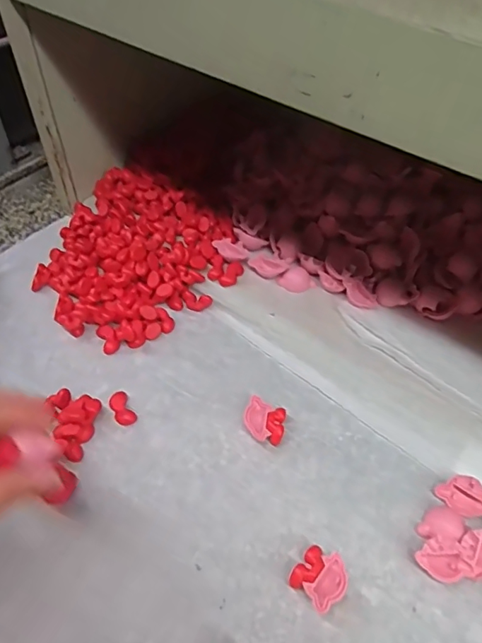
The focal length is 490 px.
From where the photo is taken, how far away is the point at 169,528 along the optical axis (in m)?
0.357

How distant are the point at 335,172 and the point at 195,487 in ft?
1.140

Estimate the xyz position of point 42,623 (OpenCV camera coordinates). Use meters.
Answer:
(-0.129, 0.197, 0.321)

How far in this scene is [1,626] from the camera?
1.047 ft

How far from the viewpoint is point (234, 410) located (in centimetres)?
41.5

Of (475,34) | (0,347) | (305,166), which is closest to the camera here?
(475,34)

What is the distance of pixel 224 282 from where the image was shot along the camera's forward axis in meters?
0.492

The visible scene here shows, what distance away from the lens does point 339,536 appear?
357mm

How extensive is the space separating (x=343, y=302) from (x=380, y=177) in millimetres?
147

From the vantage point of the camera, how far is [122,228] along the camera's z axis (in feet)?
1.697

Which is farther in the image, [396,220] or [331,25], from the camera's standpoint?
[396,220]

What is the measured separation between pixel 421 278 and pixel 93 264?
0.325m

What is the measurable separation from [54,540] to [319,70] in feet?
1.154

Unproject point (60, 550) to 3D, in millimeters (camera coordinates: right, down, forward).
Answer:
(-127, 162, 348)

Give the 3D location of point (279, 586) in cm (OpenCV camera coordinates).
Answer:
(2.6, 18.1, 33.7)

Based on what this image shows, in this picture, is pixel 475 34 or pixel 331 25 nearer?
pixel 475 34

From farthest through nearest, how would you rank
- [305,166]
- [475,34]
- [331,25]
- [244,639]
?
[305,166] → [244,639] → [331,25] → [475,34]

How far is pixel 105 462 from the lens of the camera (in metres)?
0.387

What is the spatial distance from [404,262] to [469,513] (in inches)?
9.06

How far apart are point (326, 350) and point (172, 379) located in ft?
0.459

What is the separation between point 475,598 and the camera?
338mm

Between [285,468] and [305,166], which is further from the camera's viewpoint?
[305,166]

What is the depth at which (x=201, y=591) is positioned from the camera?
331mm
